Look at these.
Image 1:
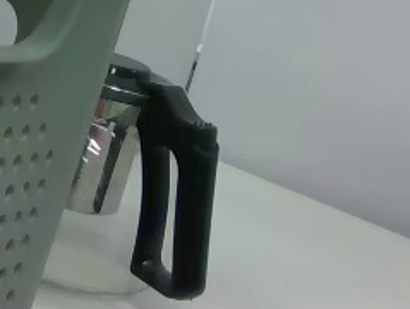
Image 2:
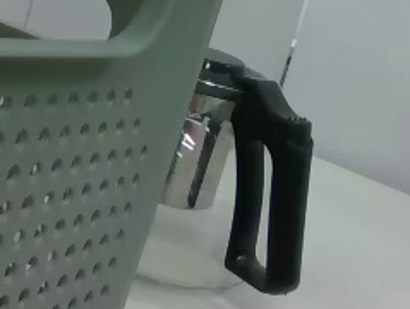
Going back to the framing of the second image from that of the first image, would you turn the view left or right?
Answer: Left
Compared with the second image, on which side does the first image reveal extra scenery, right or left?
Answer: Right
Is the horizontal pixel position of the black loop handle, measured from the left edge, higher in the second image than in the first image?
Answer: Yes
